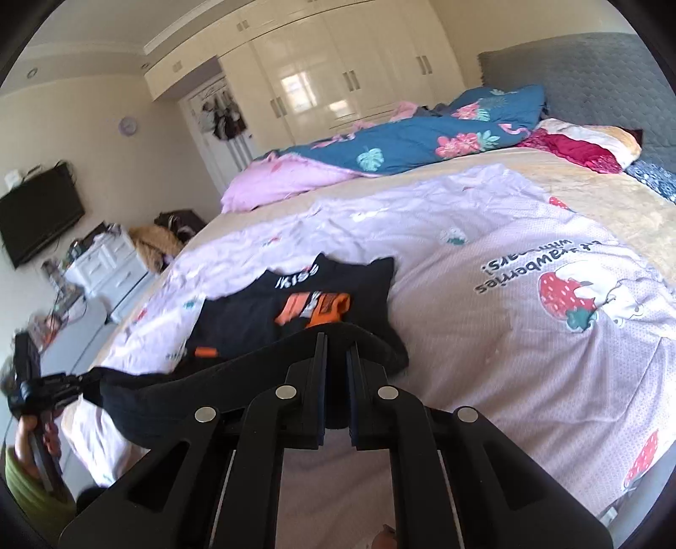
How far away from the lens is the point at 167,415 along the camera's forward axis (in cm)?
17.7

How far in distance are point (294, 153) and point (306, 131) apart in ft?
4.84

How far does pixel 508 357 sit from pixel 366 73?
9.228 ft

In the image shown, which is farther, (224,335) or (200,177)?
(200,177)

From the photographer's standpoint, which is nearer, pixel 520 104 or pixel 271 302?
pixel 271 302

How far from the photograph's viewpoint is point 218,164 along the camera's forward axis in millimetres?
3154

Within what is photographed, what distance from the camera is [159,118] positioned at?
2199mm

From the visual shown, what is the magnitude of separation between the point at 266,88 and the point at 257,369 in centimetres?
290.5

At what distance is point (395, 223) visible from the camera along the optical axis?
0.56 meters

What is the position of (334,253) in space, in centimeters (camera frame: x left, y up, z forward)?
(0.4, 5.1, 55.4)

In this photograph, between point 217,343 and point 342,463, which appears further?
point 217,343

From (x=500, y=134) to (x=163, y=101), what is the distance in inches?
146.30

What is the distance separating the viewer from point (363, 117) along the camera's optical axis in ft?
7.61

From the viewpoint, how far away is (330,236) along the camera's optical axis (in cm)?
63.3

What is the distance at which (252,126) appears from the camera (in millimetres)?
2358

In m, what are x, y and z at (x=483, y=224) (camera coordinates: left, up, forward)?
(-0.287, 0.104, 0.441)

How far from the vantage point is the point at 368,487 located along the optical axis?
16.5cm

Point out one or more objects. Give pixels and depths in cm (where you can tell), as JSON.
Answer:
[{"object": "blue floral quilt", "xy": [405, 143], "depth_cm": 91.4}, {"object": "grey headboard", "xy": [592, 76]}]
